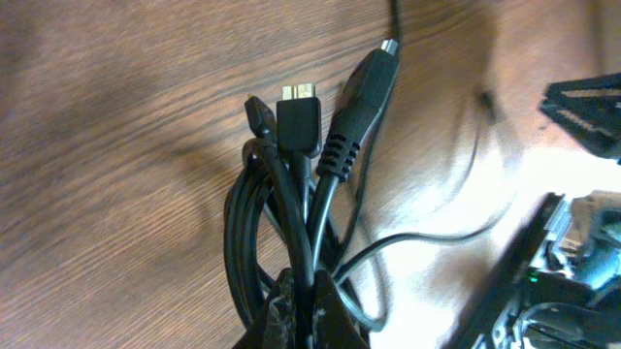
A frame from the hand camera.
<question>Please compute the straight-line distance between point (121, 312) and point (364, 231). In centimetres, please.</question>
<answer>17.9 centimeters</answer>
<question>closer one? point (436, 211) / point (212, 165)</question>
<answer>point (212, 165)</answer>
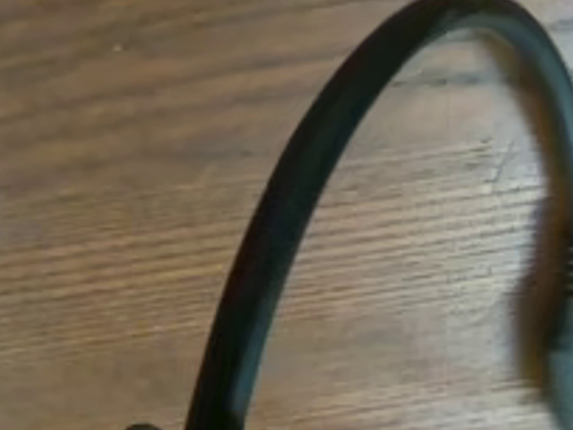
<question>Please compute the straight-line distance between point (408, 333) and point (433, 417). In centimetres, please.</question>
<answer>2.3 centimeters</answer>
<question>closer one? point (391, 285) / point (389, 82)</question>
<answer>point (389, 82)</answer>
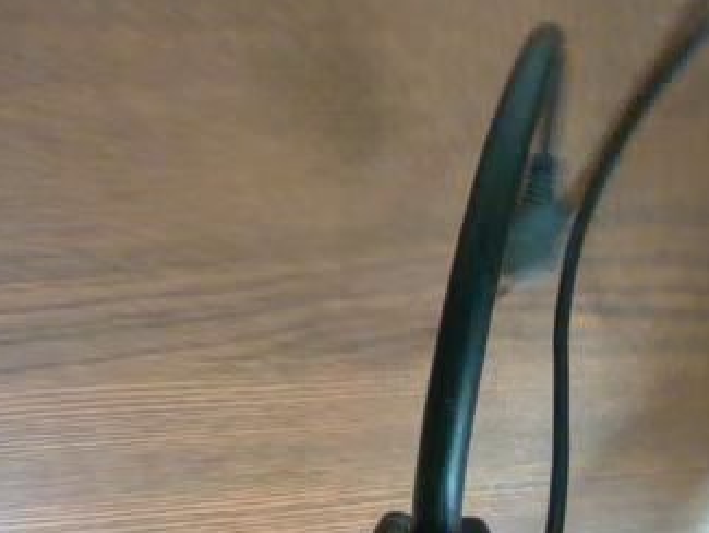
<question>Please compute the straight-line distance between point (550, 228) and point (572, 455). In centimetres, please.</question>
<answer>9.7 centimeters</answer>
